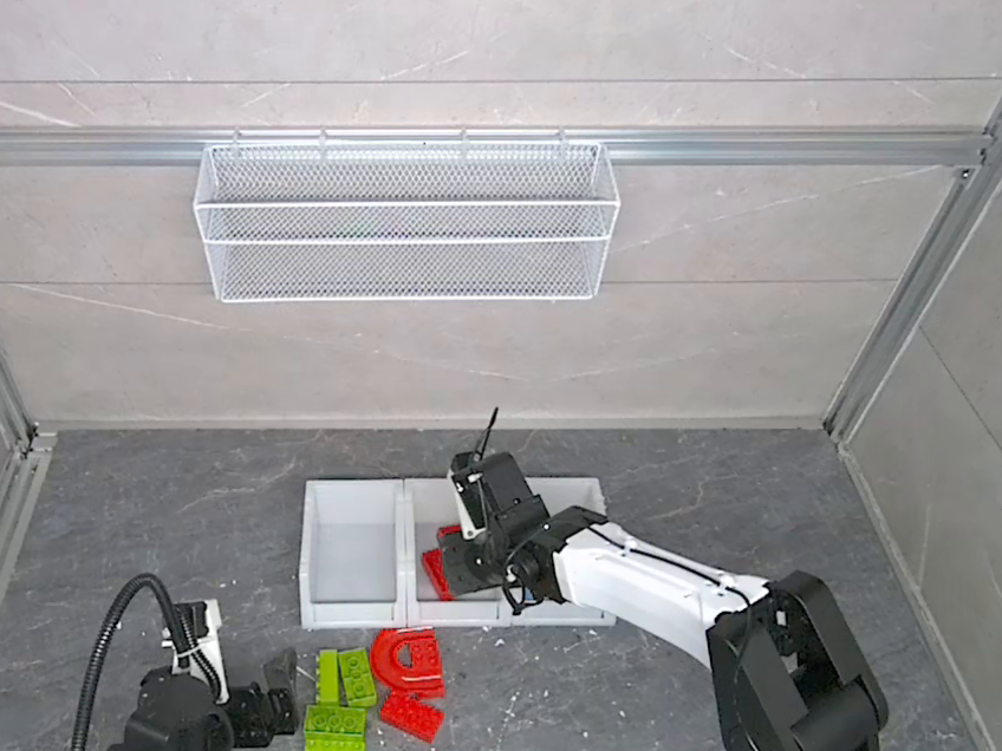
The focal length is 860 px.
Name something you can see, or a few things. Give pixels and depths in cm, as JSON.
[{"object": "green brick", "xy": [353, 667], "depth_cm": 97.2}, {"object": "green brick", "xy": [321, 718], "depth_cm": 93.1}, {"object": "green brick", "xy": [327, 663], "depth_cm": 96.2}, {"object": "white wire mesh basket", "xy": [266, 232], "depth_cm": 90.3}]
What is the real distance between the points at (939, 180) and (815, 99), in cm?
20.0
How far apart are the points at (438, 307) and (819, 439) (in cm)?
59.9
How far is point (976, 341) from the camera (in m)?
1.012
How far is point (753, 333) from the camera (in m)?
1.152
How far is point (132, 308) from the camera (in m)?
1.110
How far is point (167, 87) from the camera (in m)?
0.895
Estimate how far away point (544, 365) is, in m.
1.179
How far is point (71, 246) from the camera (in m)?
1.047
